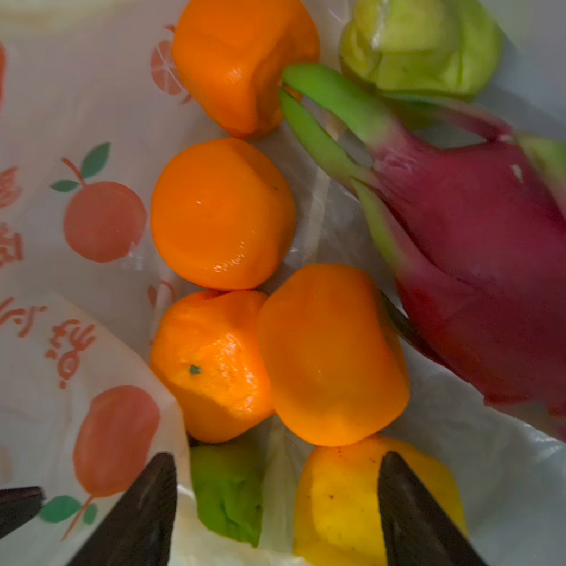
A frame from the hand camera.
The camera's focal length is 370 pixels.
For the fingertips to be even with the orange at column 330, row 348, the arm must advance 2 in.
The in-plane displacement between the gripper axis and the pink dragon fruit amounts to 3 in to the right and 1 in up.
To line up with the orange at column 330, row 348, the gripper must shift right.
